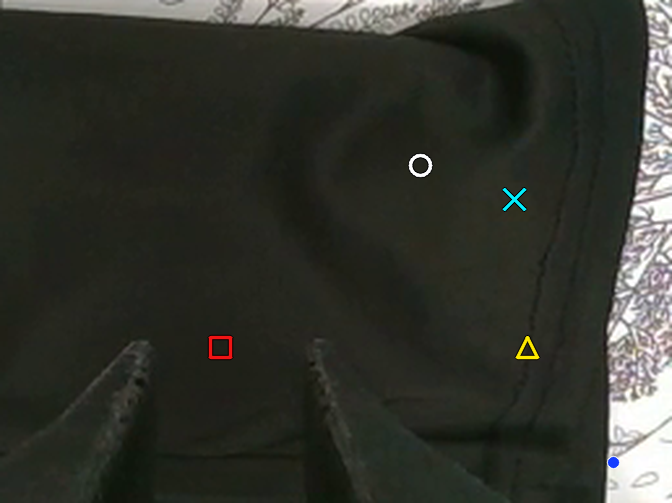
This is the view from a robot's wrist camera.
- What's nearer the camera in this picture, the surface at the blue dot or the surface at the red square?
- The surface at the red square is closest.
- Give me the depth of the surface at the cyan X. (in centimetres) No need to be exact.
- It's 23 cm away.
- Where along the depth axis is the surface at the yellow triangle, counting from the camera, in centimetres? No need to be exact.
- Its depth is about 25 cm.
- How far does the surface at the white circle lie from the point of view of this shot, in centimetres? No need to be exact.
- 22 cm or so.
